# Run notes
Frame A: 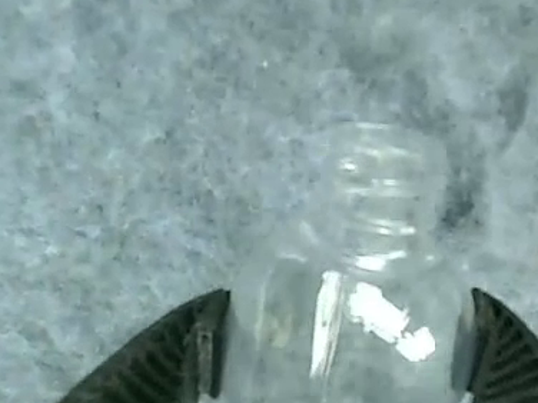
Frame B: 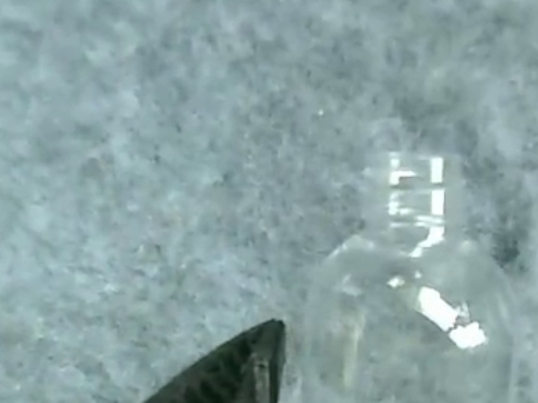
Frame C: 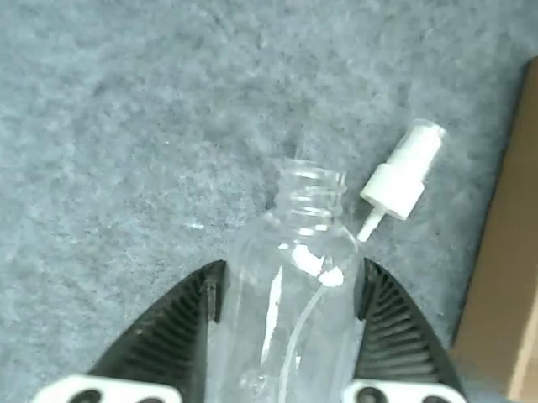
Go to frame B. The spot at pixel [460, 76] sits 131mm from the camera.
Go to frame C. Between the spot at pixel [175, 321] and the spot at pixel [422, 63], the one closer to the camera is the spot at pixel [175, 321].
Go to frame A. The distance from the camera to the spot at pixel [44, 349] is 144mm.
